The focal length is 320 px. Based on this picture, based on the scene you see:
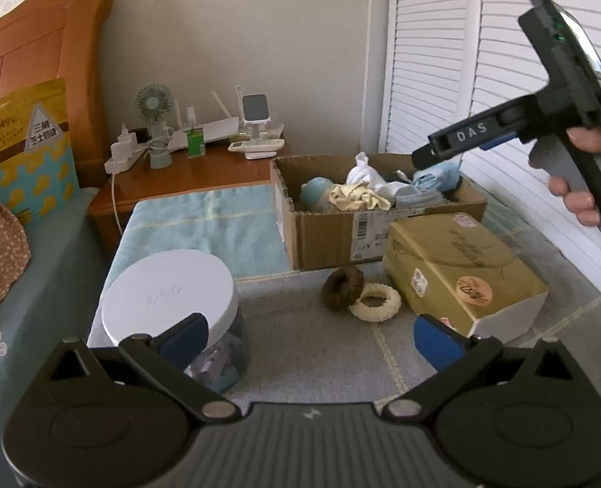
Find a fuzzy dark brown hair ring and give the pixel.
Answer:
[343,288]

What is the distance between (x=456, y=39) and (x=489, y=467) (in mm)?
737

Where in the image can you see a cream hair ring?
(377, 302)

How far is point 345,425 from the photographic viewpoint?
0.171 ft

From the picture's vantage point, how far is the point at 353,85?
0.913 m

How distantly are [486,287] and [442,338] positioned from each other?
130mm

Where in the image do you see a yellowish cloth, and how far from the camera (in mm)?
[360, 199], 320 mm

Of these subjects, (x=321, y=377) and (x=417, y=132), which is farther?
(x=417, y=132)

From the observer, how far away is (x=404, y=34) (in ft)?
2.349

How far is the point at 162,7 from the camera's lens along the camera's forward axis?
0.656 m

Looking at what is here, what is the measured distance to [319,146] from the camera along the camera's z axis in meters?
1.015

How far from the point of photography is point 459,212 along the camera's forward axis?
0.298m

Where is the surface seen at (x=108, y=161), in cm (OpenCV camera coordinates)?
(-49.3, -20.8, 68.2)

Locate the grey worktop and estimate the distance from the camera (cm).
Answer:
[315,360], 23.3 cm

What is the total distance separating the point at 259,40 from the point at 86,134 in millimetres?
550

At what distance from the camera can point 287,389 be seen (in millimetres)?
212

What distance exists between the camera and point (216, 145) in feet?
2.680

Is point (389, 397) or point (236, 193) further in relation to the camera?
point (236, 193)

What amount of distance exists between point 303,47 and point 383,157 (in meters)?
0.641

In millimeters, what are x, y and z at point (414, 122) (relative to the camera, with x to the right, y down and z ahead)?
(307, -329, 773)

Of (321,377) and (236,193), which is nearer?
(321,377)
